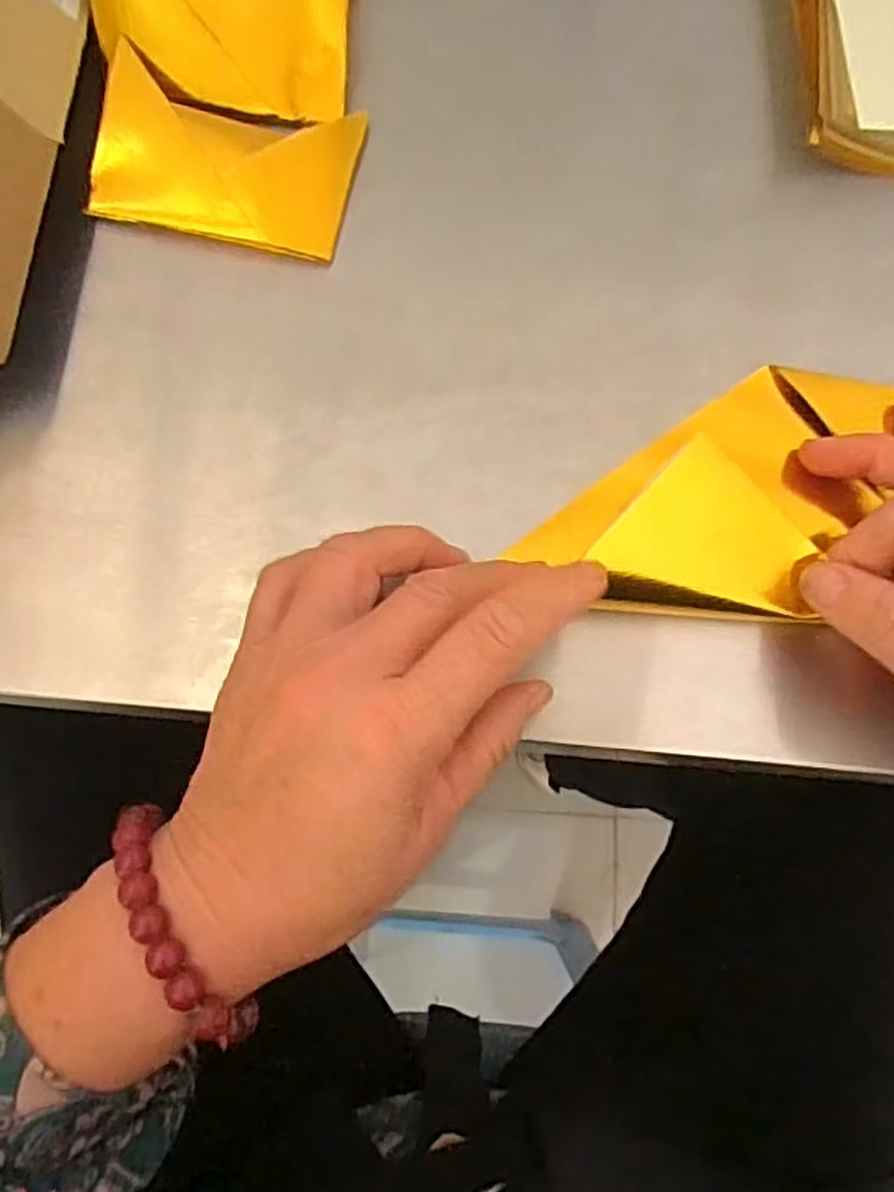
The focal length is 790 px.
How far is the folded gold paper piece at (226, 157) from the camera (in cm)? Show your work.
Endpoints: (99, 125), (350, 193)
True size ≈ 10.4 cm
Apparent size = √((350 − 99)² + (193 − 125)²) = 260 px
Distance = focal length × true size / apparent size = 790 × 10.4 / 260 = 31.6 cm
